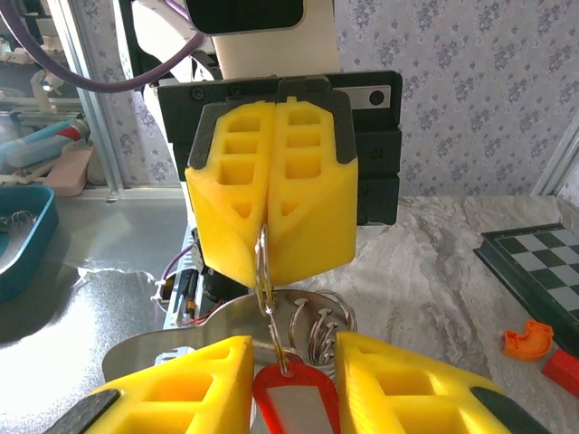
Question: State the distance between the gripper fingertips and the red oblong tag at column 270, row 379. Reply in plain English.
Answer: The separation between the fingertips and the red oblong tag at column 270, row 379 measures 1.0 centimeters.

